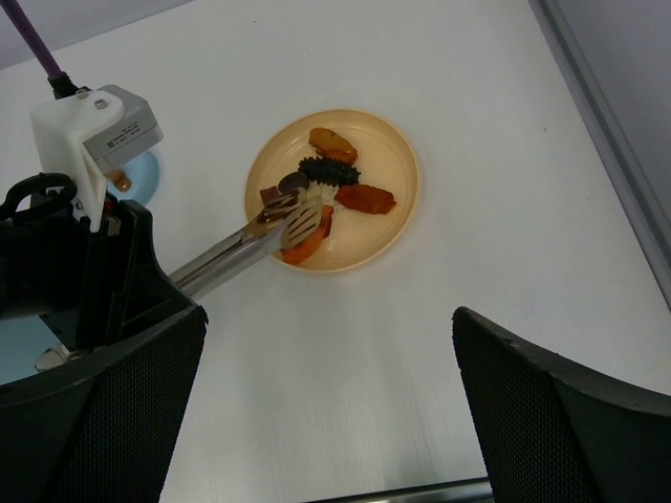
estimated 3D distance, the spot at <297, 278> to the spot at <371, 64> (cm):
29.2
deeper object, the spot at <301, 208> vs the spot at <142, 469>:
spot at <301, 208>
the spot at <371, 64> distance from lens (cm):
52.4
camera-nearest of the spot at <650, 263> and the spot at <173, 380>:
spot at <173, 380>
